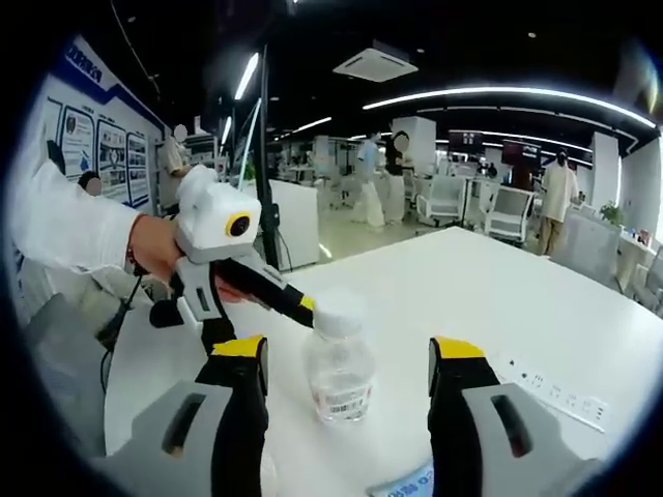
Roughly how much farther back than the surface at (403,361) is the surface at (470,99)? (in m) Tell me briefly.
About 3.41 metres.
Between the surface at (364,59) and the surface at (193,143), which is nearer the lens? Answer in a sentence.
The surface at (364,59) is nearer.
Could you check which is nearer to the camera, the surface at (286,146) or the surface at (296,221)? Answer in a sentence.
The surface at (296,221) is closer to the camera.
what is distance of the surface at (253,260) to the camera
(in m) Answer in a sentence.
I'd estimate 0.22 metres.
what is distance between the surface at (403,361) and the surface at (296,221)
(in m) Tell me briefly.
About 1.76 metres, straight-line.
Measure how far the surface at (253,260) and the surface at (286,146) are from each other. (in m) Tell me briefly.
About 5.39 metres apart.
